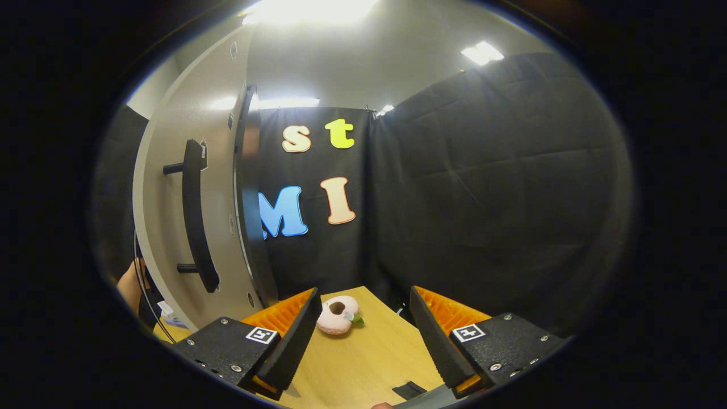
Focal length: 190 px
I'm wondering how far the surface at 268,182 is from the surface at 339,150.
45.4 cm

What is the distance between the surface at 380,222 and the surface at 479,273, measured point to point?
58.9 cm

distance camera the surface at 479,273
56.7 cm

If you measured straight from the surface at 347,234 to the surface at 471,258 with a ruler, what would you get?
62.1 cm

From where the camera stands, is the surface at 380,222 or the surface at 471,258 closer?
the surface at 471,258

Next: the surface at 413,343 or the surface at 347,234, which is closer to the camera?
the surface at 413,343

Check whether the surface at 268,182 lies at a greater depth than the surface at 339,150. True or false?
false

